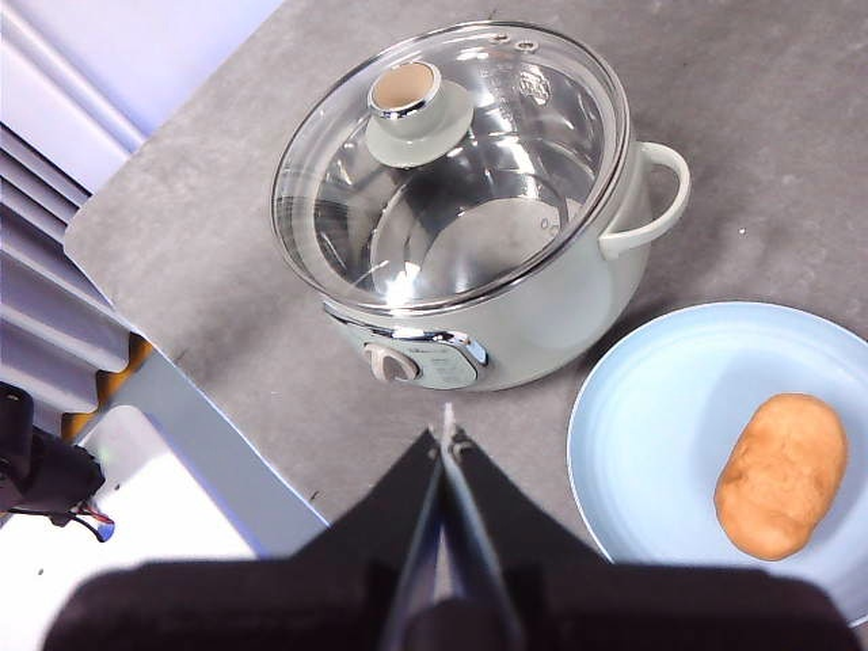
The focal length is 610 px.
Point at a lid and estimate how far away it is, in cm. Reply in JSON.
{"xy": [438, 231], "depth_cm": 51.7}
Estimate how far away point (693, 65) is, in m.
0.535
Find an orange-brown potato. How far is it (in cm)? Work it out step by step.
Location: (779, 482)
Edge pixels: (744, 551), (820, 400)
Apparent span = √((820 − 744)² + (551 − 400)²) = 169 px
Physical span ≈ 9.0 cm
Distance = focal length × physical span / apparent span = 610 × 9.0 / 169 = 32.5 cm
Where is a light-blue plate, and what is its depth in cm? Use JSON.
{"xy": [665, 407], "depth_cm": 40.3}
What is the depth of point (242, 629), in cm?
5.3
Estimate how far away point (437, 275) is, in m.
0.502
